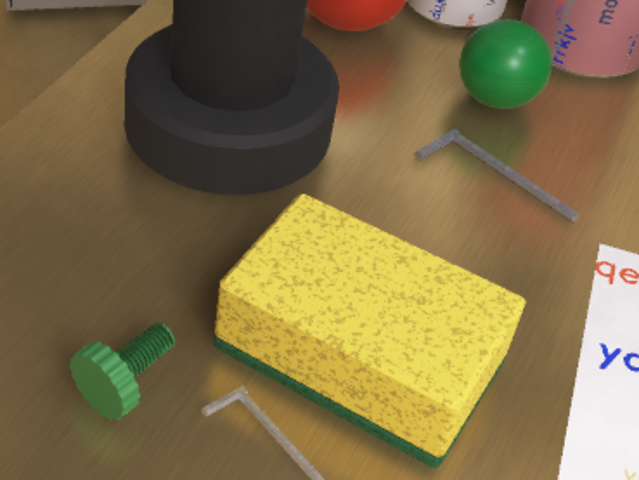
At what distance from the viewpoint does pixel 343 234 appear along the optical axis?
0.46 m

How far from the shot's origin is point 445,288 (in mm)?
449

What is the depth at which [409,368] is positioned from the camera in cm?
42.0

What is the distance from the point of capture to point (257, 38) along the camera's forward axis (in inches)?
19.15

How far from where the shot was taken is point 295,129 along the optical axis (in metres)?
0.51

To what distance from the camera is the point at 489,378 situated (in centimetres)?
45.5

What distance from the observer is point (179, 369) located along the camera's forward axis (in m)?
0.45
